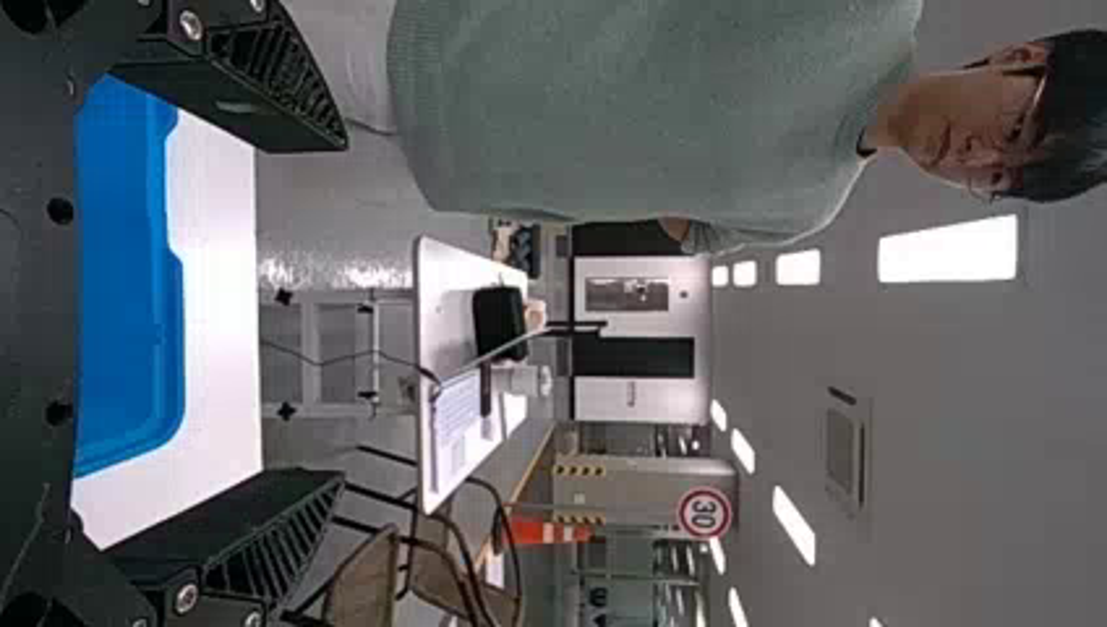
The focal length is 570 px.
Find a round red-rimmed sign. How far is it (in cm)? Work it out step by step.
Location: (706, 513)
Endpoints: (677, 512), (729, 512)
Size in pixels = 729 - 677 = 52 px
Actual size ~ 44.8 cm
Depth = focal length * actual size / size in pixels = 570 * 44.8 / 52 = 491.1 cm
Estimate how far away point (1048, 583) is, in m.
2.20
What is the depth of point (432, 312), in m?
1.25
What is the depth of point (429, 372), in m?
1.18
